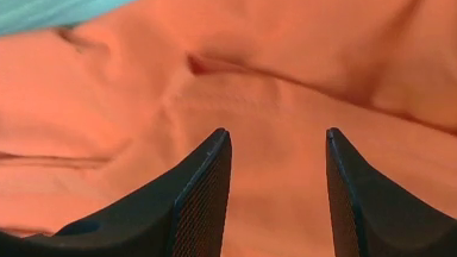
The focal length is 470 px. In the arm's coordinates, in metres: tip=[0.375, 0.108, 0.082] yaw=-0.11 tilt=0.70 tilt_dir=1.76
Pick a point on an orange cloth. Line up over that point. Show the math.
Orange cloth: pixel (423, 36)
Going straight down, the gripper lands at: (310, 98)
Gap right in the image ~ 0.045 m
Gap up in the image ~ 0.029 m
Image right, in the arm's axes = (cos(yaw), sin(yaw)) = (cos(-0.11), sin(-0.11)) = (0.994, -0.110)
Image up, in the arm's axes = (-sin(yaw), cos(yaw)) = (0.110, 0.994)
Move = gap right * image right + gap up * image up = 0.045 * (0.994, -0.110) + 0.029 * (0.110, 0.994) = (0.048, 0.024) m
Target = tip + move = (0.375, 0.108) + (0.048, 0.024) = (0.423, 0.132) m
Distance to move = sqrt(0.048**2 + 0.024**2) = 0.054 m
Already lined up (within 0.02 m)? 0.054 >= 0.02, so no
